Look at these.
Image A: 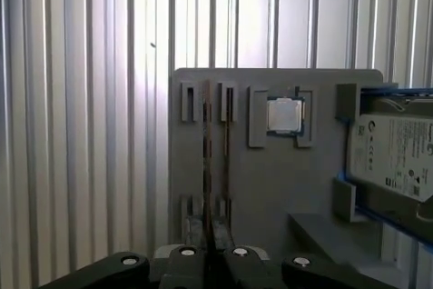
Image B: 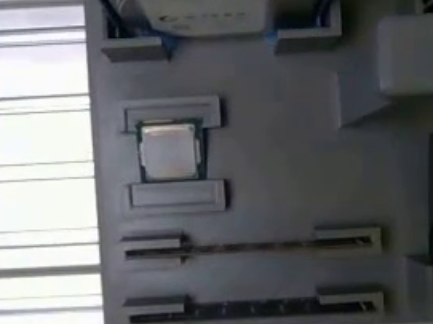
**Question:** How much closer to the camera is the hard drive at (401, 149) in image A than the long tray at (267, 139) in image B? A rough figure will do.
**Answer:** 10cm.

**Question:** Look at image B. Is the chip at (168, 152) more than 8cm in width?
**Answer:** No.

